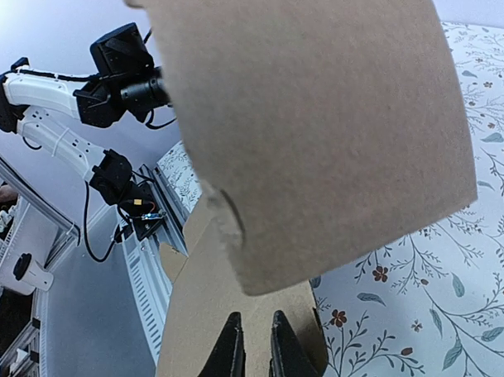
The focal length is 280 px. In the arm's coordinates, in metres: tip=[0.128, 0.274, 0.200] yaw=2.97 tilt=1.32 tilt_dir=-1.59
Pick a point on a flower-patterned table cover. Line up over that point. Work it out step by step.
Flower-patterned table cover: at (425, 306)
Spot straight below the gripper: (364, 368)
Error right in the image ≈ 0.070 m
Error up in the image ≈ 0.042 m
Image right, in the arm's axes = (cos(yaw), sin(yaw)) = (cos(2.97), sin(2.97)) = (-0.985, 0.171)
Image up, in the arm's axes = (-sin(yaw), cos(yaw)) = (-0.171, -0.985)
Move = error right * image right + error up * image up = 0.070 * (-0.985, 0.171) + 0.042 * (-0.171, -0.985) = (-0.076, -0.029) m
New position = tip + move = (0.128, 0.274) + (-0.076, -0.029) = (0.052, 0.245) m
Distance to move = sqrt((-0.076)^2 + (-0.029)^2) = 0.081 m
Lined up before the move (within 0.02 m)? 0.081 >= 0.02, so no
